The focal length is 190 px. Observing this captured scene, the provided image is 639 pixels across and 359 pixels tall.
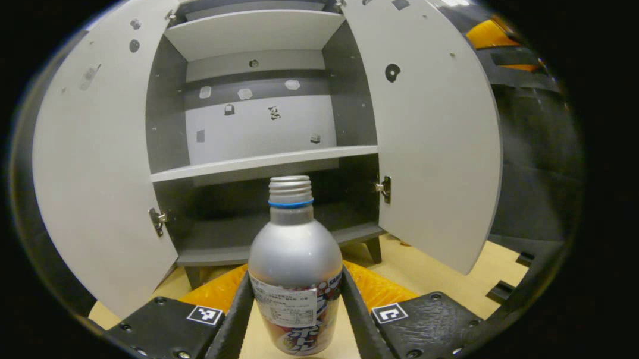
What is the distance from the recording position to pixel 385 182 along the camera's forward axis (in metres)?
0.339

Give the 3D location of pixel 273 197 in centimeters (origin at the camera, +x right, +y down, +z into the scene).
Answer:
(-2.6, 1.1, 10.6)

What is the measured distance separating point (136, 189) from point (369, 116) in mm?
474

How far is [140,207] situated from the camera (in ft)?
0.624

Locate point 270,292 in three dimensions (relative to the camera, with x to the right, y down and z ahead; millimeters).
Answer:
(-27, 75, 90)

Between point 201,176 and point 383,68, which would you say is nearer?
point 383,68

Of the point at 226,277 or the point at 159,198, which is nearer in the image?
the point at 226,277

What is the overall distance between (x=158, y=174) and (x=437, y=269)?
2.023 feet

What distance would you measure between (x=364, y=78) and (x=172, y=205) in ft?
1.734

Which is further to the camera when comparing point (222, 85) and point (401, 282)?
point (222, 85)

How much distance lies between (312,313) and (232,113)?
583 mm

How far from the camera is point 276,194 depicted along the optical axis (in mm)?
106

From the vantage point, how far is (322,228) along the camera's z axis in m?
0.114

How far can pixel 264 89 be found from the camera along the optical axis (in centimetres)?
51.7

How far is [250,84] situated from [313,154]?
401mm

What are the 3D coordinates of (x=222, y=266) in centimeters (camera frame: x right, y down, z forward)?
(-25.7, 27.1, 41.6)

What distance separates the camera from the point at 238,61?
1.529ft

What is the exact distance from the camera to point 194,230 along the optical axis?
1.283ft

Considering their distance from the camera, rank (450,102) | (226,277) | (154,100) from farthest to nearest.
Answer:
1. (154,100)
2. (450,102)
3. (226,277)

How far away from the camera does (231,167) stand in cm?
27.7

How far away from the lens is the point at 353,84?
0.421m

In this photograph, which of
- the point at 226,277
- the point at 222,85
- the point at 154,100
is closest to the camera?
the point at 226,277

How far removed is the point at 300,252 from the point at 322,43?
705 mm
